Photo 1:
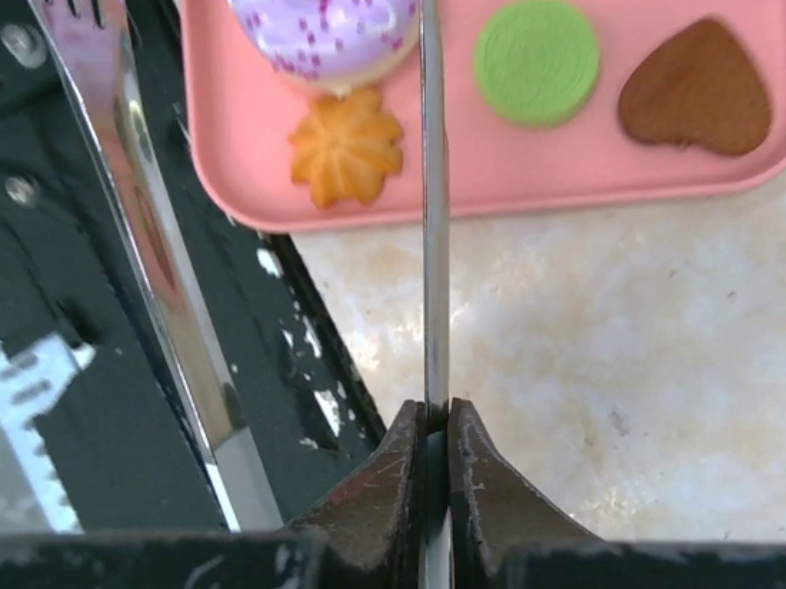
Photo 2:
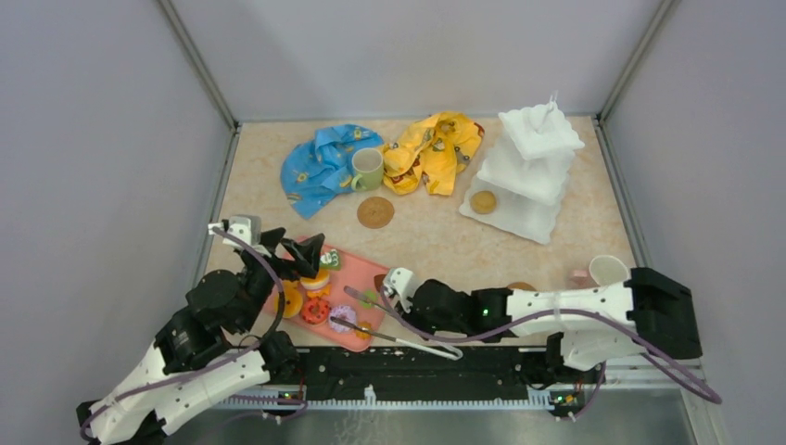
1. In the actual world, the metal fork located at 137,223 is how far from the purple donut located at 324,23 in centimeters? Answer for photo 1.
11.0 centimetres.
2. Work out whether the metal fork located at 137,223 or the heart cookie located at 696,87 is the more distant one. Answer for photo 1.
The heart cookie.
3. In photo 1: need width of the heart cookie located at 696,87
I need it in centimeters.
4.6 centimetres.
